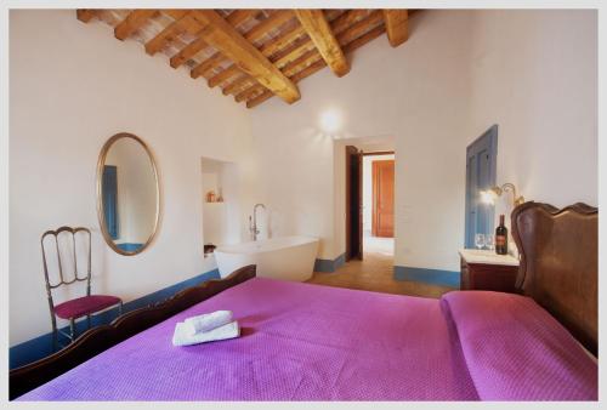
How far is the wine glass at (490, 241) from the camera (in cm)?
224.8
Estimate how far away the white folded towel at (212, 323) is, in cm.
124.4
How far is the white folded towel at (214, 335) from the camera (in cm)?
119.6
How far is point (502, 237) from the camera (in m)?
1.979
